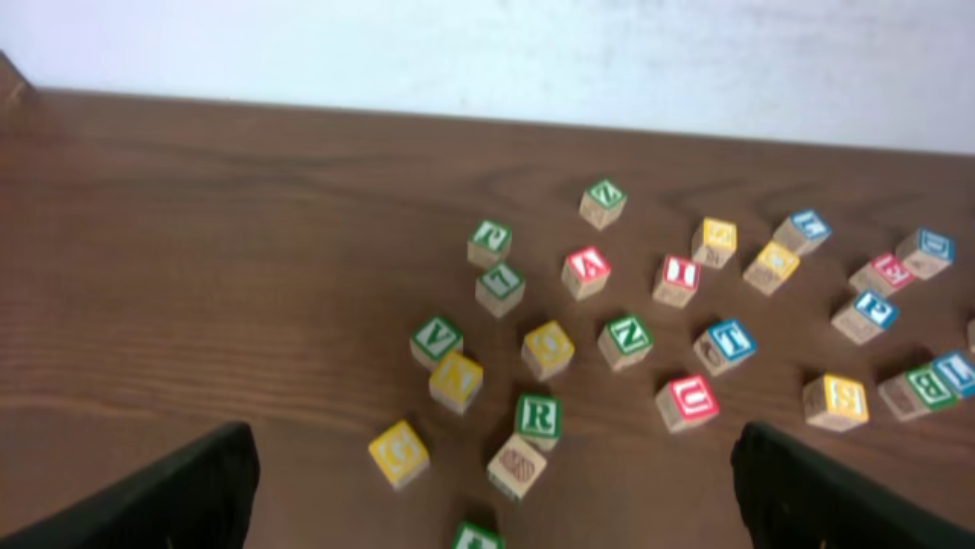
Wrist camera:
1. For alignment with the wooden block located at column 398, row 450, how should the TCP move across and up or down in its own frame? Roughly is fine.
Adjust 62 millimeters to the left and 182 millimeters down.
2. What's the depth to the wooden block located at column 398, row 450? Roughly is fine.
The camera is 335 millimeters from the wooden block located at column 398, row 450.
